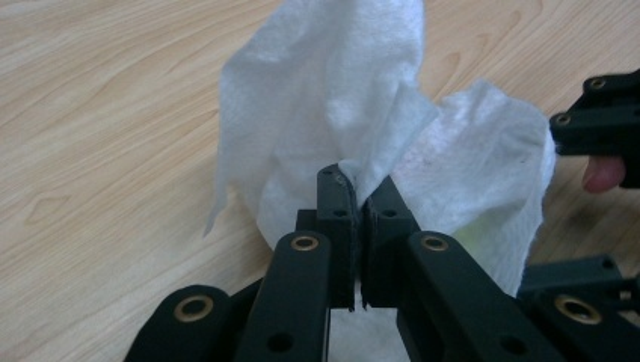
In this photo, of the spot at pixel (246, 168) and the spot at pixel (361, 231), the more distant one is the spot at pixel (246, 168).
Relative to the camera, the spot at pixel (15, 284) sits at a depth of 14.8 cm.
Looking at the spot at pixel (171, 230) and the white wipe @ (340, 98), what sits nearer the lens is the white wipe @ (340, 98).
